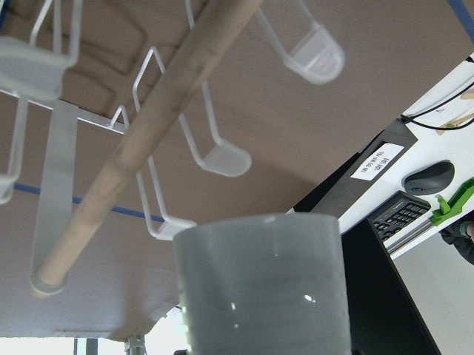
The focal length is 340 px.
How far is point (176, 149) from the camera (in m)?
0.375
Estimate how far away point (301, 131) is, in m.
0.401
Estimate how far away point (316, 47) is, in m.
0.142
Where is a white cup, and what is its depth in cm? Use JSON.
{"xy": [262, 280], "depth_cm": 11.4}
